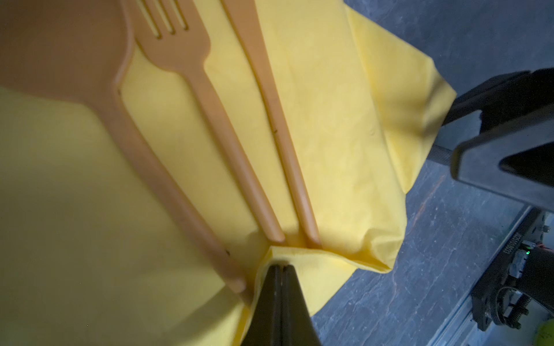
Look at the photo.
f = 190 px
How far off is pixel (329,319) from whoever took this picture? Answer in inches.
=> 5.1in
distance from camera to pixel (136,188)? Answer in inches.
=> 2.7in
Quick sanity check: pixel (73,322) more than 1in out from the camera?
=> Yes
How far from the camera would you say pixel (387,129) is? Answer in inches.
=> 4.6in
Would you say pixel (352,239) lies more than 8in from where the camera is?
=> No
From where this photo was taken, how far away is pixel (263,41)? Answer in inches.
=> 3.2in
